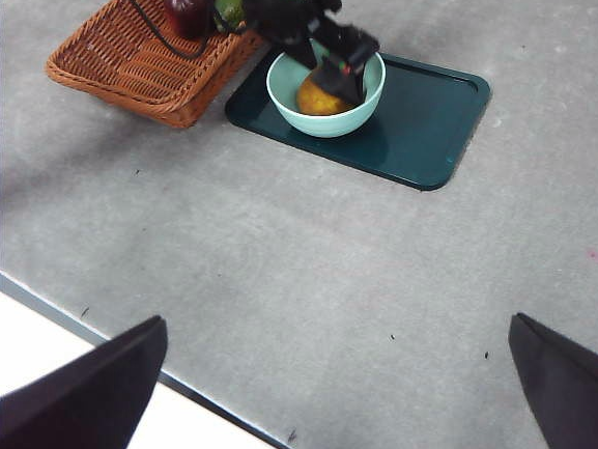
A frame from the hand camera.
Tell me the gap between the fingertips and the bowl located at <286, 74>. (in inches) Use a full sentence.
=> From the end effector fingertips to the bowl located at <286, 74> it is 16.2 in.
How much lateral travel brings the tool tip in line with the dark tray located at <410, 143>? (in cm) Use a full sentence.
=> The arm's lateral step to align the jaws with the dark tray located at <410, 143> is 7.5 cm to the right.
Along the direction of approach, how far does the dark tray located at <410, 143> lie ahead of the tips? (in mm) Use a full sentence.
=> The approach-axis offset between the TCP and the dark tray located at <410, 143> is 374 mm.
